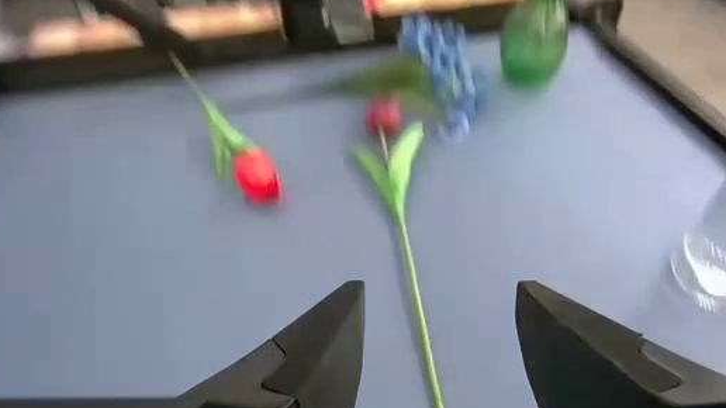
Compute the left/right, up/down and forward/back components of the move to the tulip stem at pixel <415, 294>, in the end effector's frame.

0.2 inches left, 4.2 inches down, 7.8 inches forward

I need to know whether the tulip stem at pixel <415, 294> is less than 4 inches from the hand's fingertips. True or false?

false

